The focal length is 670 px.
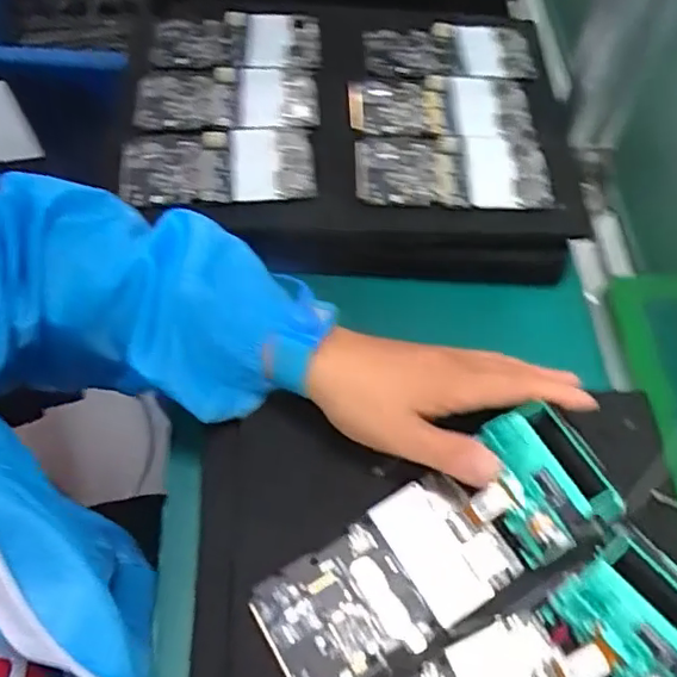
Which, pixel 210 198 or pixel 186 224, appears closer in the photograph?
pixel 186 224

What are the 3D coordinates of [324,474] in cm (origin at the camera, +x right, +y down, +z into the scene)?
(-0.8, 7.8, 38.6)

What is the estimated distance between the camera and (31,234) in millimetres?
374

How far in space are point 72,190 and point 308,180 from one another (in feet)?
0.510

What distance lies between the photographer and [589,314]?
0.498 metres

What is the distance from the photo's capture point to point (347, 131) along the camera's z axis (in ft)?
1.635

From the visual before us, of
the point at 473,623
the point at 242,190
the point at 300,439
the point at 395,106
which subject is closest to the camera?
the point at 473,623

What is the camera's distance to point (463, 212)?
18.25 inches

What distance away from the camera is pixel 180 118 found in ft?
1.599

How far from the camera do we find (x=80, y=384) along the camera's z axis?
1.439 ft

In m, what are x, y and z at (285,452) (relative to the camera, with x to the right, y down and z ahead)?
(-0.031, 0.066, 0.392)

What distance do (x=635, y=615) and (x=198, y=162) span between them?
380mm

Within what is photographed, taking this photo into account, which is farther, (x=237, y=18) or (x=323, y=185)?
(x=237, y=18)

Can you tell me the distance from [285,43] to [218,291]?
26.5 centimetres

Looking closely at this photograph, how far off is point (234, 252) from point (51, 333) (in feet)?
0.368

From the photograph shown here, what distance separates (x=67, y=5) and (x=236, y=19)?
39.5 cm

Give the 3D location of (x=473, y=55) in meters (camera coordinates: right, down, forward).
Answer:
(0.108, -0.227, 0.539)

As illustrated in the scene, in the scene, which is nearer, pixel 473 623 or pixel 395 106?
pixel 473 623

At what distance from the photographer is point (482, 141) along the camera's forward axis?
0.495m

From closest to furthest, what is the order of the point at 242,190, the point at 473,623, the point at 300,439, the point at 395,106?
1. the point at 473,623
2. the point at 300,439
3. the point at 242,190
4. the point at 395,106

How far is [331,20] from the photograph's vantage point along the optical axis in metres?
0.564

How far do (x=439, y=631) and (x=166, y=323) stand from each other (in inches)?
8.38

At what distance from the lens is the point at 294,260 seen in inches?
18.76
